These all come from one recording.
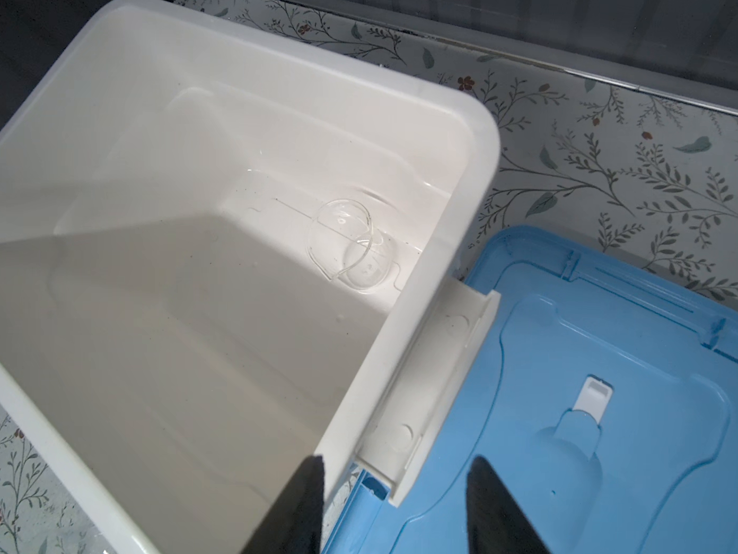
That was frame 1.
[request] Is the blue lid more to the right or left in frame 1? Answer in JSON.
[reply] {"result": "right"}
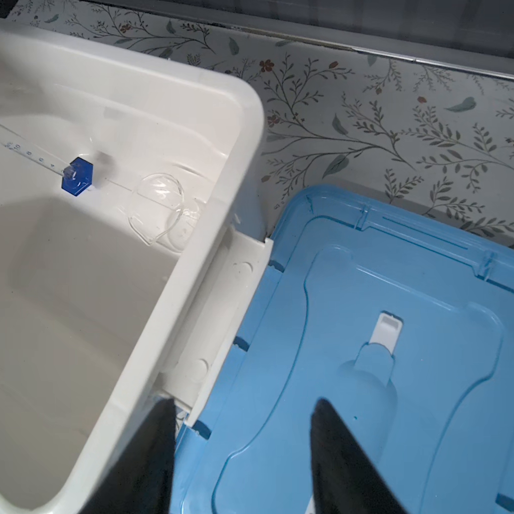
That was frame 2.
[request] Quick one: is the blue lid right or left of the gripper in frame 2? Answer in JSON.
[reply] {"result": "right"}
